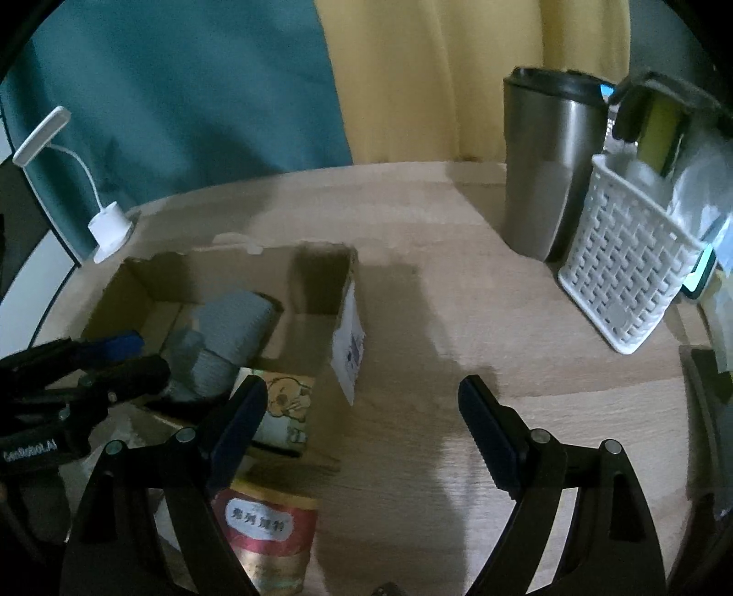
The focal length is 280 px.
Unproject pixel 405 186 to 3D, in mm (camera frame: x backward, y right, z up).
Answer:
(-341, 56, 146)

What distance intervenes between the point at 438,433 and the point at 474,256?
0.525ft

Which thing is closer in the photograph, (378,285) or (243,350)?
(243,350)

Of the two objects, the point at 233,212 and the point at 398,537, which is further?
the point at 233,212

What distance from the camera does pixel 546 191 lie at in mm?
172

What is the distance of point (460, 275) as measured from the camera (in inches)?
9.00

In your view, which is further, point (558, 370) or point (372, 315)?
point (372, 315)

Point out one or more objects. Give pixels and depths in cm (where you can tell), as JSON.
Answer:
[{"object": "steel tumbler", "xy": [550, 170], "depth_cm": 15.8}, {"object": "white lattice basket", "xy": [628, 271]}, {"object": "cartoon bear", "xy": [287, 404], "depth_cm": 14.7}, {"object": "small white lamp", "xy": [108, 225]}, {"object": "open cardboard box", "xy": [321, 275], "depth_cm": 18.5}]

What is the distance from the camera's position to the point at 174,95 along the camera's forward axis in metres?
0.293

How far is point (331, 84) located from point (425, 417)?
0.402 m

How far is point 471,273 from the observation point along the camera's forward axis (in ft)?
0.751

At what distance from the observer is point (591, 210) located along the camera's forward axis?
0.139m

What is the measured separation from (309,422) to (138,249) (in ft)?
1.582

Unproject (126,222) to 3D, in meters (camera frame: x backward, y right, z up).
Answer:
(-0.413, -0.487, 0.159)

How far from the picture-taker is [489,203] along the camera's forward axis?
0.292 m

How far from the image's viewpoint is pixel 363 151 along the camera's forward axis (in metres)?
0.388

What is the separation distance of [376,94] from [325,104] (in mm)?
76

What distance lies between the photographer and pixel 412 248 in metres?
0.261
